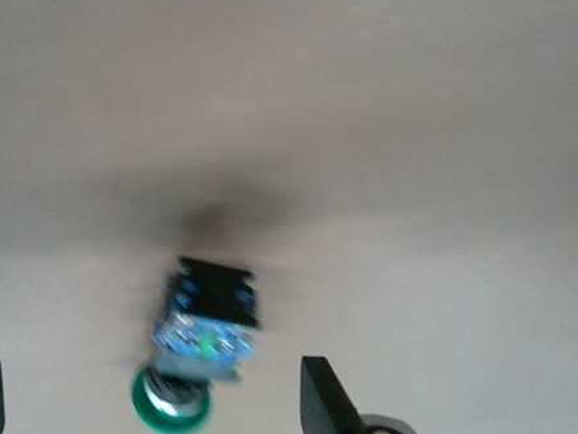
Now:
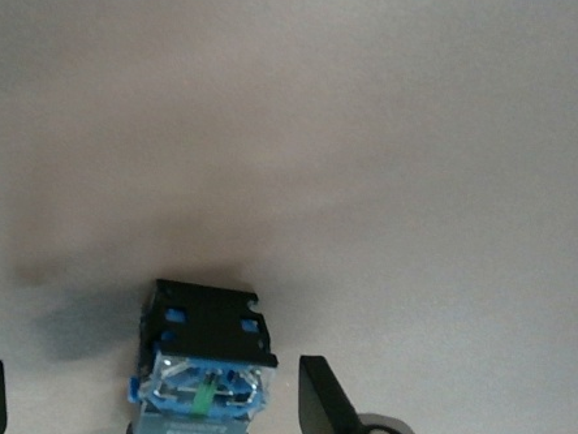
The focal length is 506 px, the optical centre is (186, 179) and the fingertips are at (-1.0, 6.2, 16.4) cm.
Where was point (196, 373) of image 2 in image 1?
[202, 329]
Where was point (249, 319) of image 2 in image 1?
[244, 292]
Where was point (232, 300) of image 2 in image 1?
[231, 276]
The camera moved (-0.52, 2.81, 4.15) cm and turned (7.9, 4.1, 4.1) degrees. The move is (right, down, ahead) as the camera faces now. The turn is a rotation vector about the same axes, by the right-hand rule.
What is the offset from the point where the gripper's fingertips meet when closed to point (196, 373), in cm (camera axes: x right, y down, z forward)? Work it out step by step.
Match in image 1: (202, 329)
Lens distortion: small
With the camera's turn undone = (202, 329) rotated by (-7.9, -4.1, -4.1) degrees = (179, 408)
Parallax in y = 408 - 373 = 35 px
Pixels from centre = 408 - 179 = 229 px
Depth = (focal length * move down - pixels from centre * move ahead) / parallax = (506 * 2.81 - 229 * 4.15) / 35 = (1421.86 - 950.35) / 35 = 471.51 / 35 = 13.5 cm
Right of the camera = (x - centre x) * depth / focal length = (196 - 186) * 13.5 / 506 = 0.3 cm
Down from the camera = (y - centre y) * depth / focal length = (373 - 179) * 13.5 / 506 = 5.2 cm
From the fingertips = (right, down, depth) - fingertips = (0.3, 5.2, 13.5) - (-1.0, 6.2, 16.4) = (1.3, -1.0, -2.9) cm
Between the fingers? maybe
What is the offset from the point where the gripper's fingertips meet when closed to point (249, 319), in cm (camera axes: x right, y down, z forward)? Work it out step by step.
Match in image 1: (244, 292)
Lens distortion: small
With the camera's turn undone = (244, 292) rotated by (-7.9, -4.1, -4.1) degrees = (220, 364)
Parallax in y = 364 - 319 = 45 px
Pixels from centre = 364 - 179 = 185 px
Depth = (focal length * move down - pixels from centre * move ahead) / parallax = (506 * 2.81 - 185 * 4.15) / 45 = (1421.86 - 767.75) / 45 = 654.11 / 45 = 14.5 cm
Right of the camera = (x - centre x) * depth / focal length = (249 - 186) * 14.5 / 506 = 1.8 cm
Down from the camera = (y - centre y) * depth / focal length = (319 - 179) * 14.5 / 506 = 4.0 cm
From the fingertips = (right, down, depth) - fingertips = (1.8, 4.0, 14.5) - (-1.0, 6.2, 16.4) = (2.8, -2.2, -1.9) cm
Between the fingers? no
